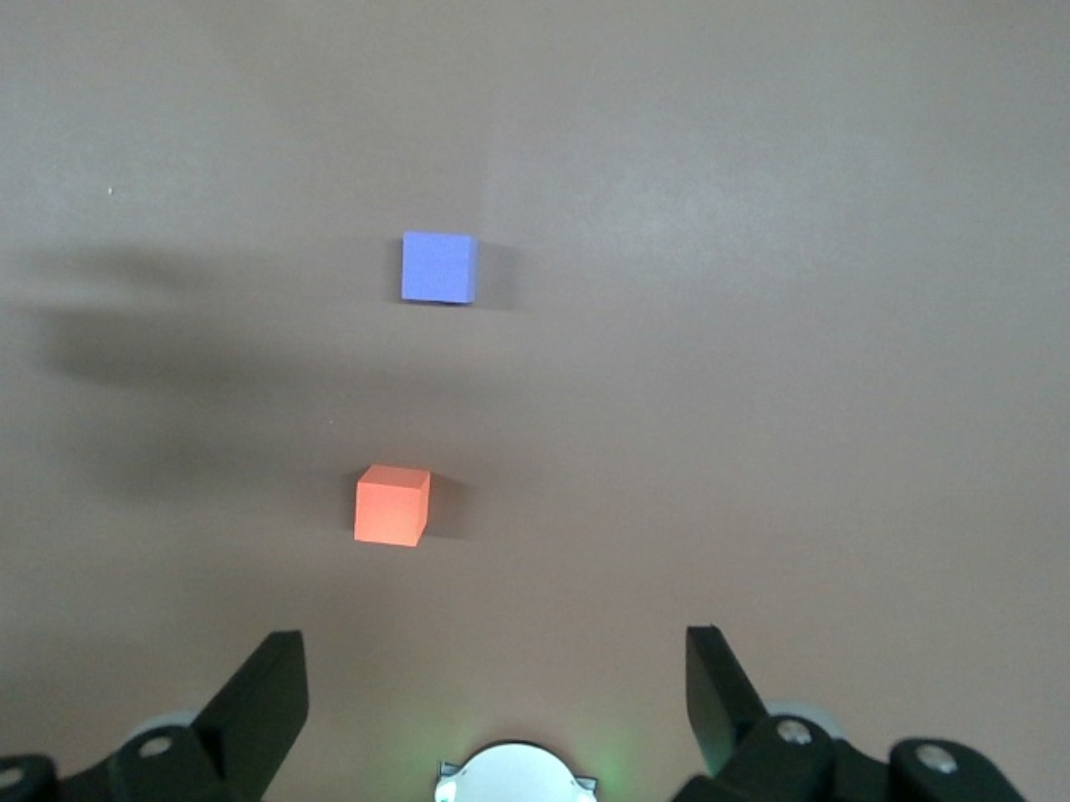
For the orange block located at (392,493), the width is 7 cm.
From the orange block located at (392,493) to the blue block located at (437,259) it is 23 cm.
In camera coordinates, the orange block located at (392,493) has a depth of 63 cm.
